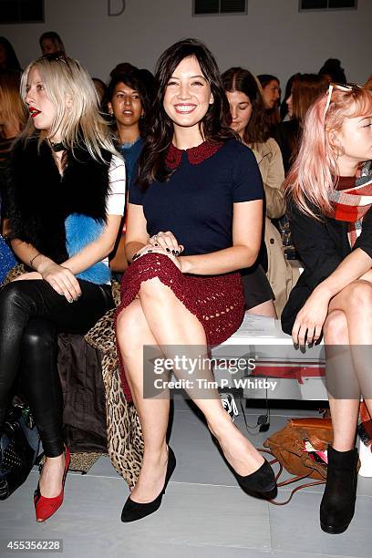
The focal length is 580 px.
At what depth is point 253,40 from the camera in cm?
683

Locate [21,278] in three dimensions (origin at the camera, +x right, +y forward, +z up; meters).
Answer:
(-0.59, 2.08, 0.00)

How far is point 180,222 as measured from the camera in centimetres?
205

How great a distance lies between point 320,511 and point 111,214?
1.24 meters

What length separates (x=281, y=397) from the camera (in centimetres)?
258

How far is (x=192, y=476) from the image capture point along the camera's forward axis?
208cm

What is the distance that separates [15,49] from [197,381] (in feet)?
22.2

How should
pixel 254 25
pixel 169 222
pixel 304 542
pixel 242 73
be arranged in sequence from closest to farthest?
pixel 304 542 → pixel 169 222 → pixel 242 73 → pixel 254 25

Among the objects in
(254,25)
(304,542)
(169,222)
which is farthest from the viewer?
(254,25)

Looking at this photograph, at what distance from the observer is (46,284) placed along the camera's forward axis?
2.04 meters

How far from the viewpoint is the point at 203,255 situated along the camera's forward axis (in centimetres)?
193

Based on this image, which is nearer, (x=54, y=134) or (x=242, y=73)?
(x=54, y=134)

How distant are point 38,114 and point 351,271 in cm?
127

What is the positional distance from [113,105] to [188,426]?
5.66ft

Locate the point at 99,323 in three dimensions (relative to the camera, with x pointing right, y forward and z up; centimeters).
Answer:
(-32, 213, -16)

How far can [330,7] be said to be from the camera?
21.8 ft

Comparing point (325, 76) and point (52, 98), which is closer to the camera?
point (52, 98)

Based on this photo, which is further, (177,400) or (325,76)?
(325,76)

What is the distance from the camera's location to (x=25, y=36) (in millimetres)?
7246

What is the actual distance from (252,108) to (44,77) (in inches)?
41.2

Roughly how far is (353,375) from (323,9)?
603 centimetres

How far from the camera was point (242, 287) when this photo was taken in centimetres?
214

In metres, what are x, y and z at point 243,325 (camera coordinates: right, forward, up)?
(0.22, 2.21, -0.18)
